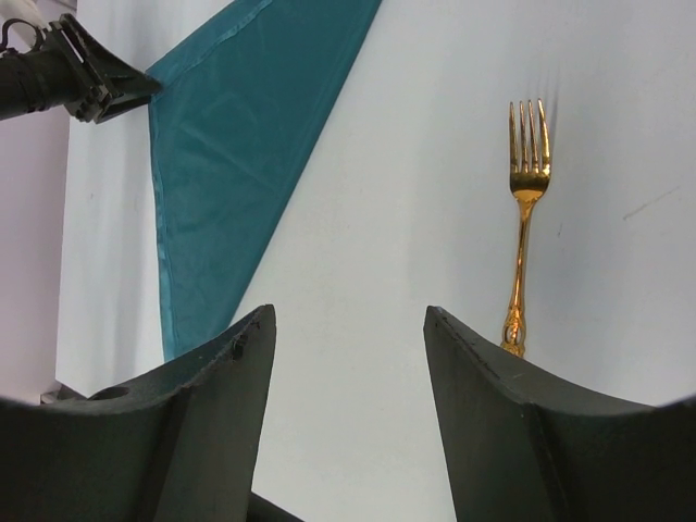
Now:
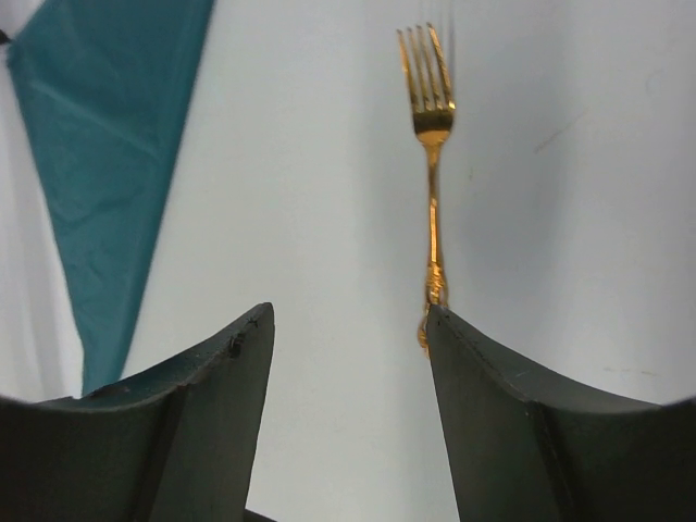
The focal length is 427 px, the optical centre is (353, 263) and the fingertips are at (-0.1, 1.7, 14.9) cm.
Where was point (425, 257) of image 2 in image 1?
[508, 300]
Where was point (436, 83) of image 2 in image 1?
[537, 150]
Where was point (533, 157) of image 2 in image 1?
[620, 223]
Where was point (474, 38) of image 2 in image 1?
[576, 116]
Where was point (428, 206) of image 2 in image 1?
[516, 255]
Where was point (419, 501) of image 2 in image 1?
out of view
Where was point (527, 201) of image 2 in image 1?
[611, 262]
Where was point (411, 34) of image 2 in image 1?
[521, 106]
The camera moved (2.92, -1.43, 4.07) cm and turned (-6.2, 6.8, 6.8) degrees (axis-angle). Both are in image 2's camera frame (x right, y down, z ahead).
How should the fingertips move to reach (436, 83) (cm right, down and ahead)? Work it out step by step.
Match in image 1: (537, 150)
Lens distortion: small
Without the rotation = (537, 150) rotated by (6.2, -6.8, -6.8) degrees = (468, 87)
Shift in x = 468 − 436 = 32 px
Pixels from centre = 468 − 353 = 115 px
Depth = (focal length × move right − pixels from centre × move ahead) / shift = (427 × 2.92 − 115 × 4.07) / 32 = (1246.84 − 468.05) / 32 = 778.79 / 32 = 24.3 cm
Right of the camera = (x − centre x) × depth / focal length = (436 − 353) × 24.3 / 427 = 4.7 cm
Down from the camera = (y − centre y) × depth / focal length = (83 − 263) × 24.3 / 427 = -10.2 cm
Offset = (right, down, depth) − fingertips = (4.7, -10.2, 24.3) − (-0.1, 1.7, 14.9) = (4.8, -11.9, 9.4) cm
Between the fingers? no
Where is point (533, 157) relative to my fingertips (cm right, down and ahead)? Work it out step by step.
Match in image 1: (620, 223)
Lens distortion: small, but the point shifts too little to triangulate reliably
Estimated depth ≈ 23.2 cm
Right of the camera ≈ 9.9 cm
Down from the camera ≈ -5.9 cm
Offset = (right, down, depth) − fingertips = (9.9, -5.9, 23.2) − (-0.1, 1.7, 14.9) = (10.0, -7.6, 8.3) cm
Between the fingers? no
